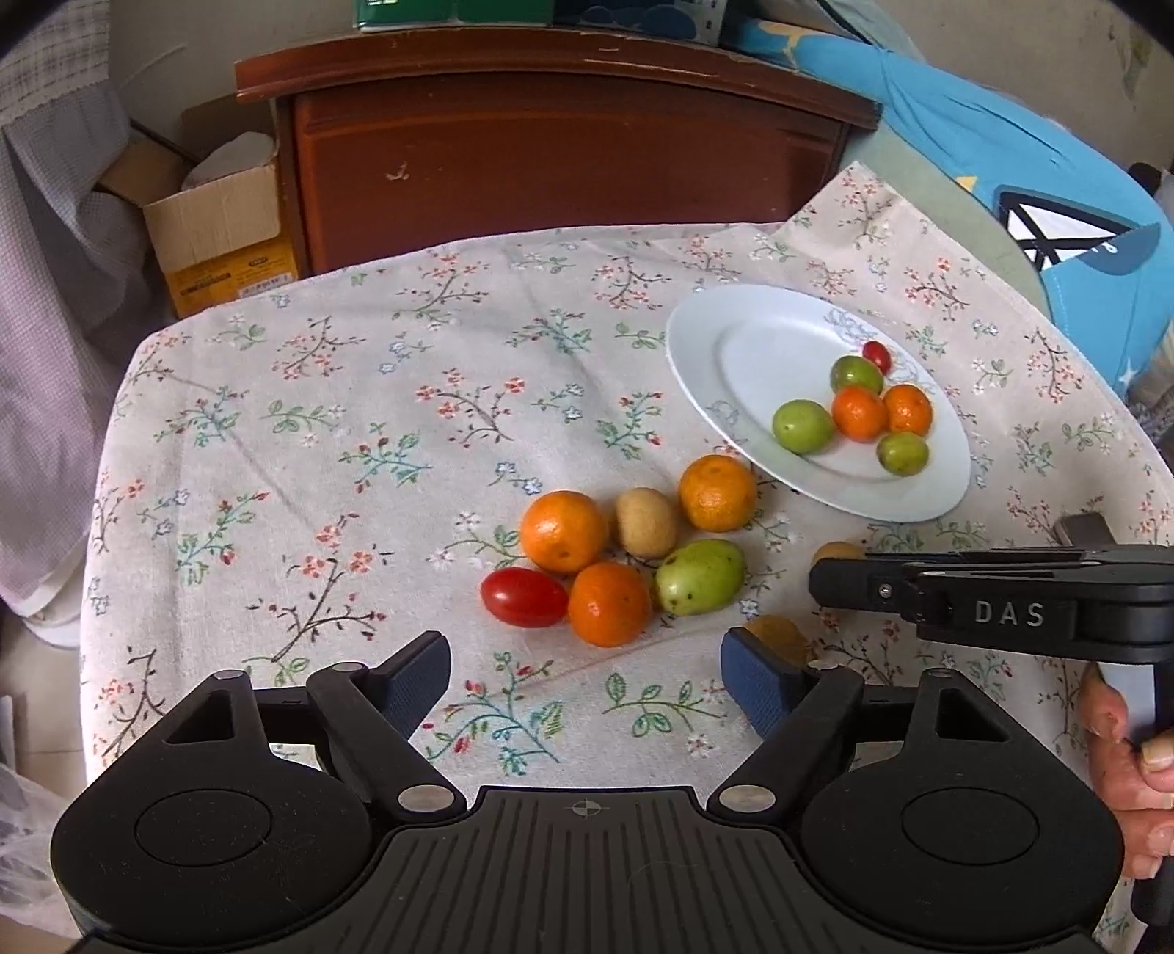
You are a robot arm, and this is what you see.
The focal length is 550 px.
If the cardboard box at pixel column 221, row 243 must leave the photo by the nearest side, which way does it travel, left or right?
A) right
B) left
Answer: B
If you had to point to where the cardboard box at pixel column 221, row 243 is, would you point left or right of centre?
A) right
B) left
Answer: B
